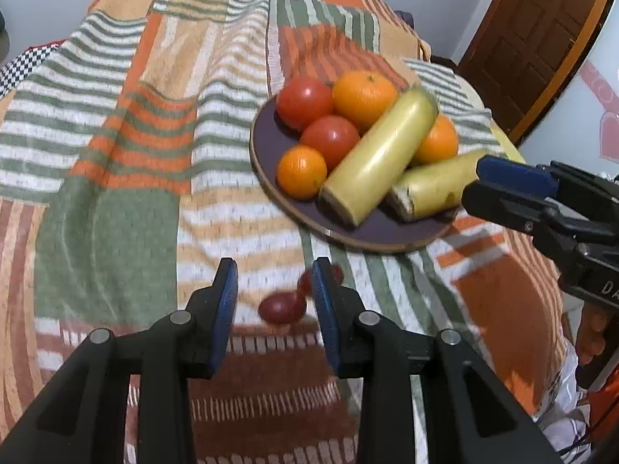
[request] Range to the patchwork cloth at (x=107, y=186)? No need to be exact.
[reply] ~17 centimeters
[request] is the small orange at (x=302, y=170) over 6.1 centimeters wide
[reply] no
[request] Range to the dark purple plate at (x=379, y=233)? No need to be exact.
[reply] ~18 centimeters
